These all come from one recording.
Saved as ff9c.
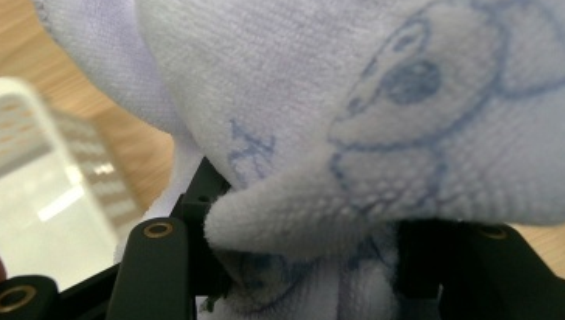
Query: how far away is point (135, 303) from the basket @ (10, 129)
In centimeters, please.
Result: 22.0 centimetres
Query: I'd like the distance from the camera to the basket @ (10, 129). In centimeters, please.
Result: 20.6 centimetres
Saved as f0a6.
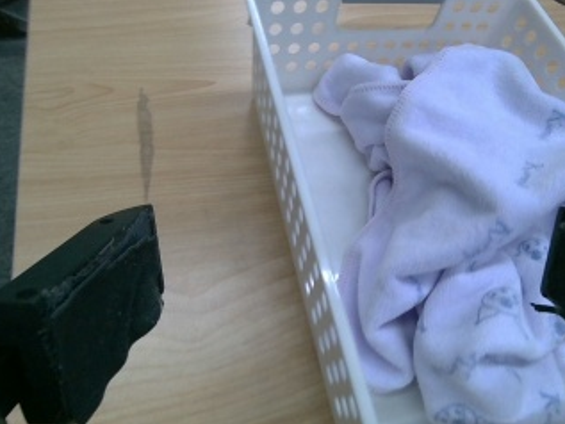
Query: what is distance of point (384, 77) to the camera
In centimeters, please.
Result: 25.4 centimetres
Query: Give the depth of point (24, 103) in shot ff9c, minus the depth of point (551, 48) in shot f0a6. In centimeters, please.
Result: -6.7 centimetres
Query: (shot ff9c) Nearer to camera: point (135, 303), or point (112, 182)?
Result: Point (135, 303)
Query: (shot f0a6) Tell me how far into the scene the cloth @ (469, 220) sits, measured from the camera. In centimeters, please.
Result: 18.1 centimetres
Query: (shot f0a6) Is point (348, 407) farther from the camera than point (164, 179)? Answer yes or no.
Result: No
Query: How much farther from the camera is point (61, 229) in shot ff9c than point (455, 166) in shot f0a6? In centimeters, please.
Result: 5.5 centimetres
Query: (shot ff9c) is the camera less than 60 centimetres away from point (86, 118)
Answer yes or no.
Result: Yes
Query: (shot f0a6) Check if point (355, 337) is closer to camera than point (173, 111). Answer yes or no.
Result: Yes
